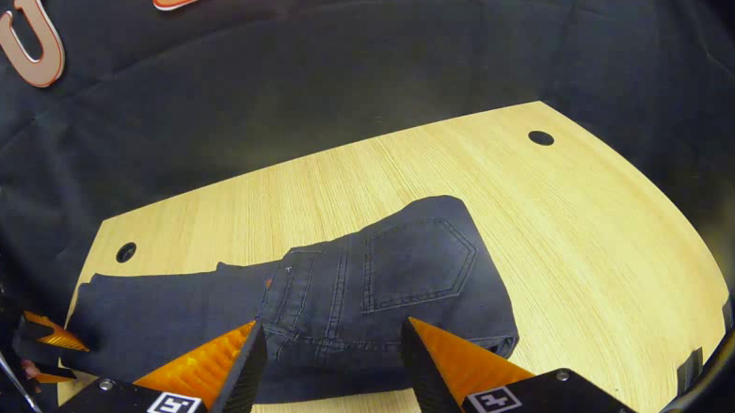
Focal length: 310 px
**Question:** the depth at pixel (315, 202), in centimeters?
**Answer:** 49.4 cm.

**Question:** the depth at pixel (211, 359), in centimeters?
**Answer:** 9.8 cm.

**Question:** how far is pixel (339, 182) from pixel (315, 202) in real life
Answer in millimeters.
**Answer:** 62 mm.

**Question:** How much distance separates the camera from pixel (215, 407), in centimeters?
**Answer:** 6.7 cm.

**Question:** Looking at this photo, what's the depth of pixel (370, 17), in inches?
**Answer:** 15.4 in.

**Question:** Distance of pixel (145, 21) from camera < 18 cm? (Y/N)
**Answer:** N.

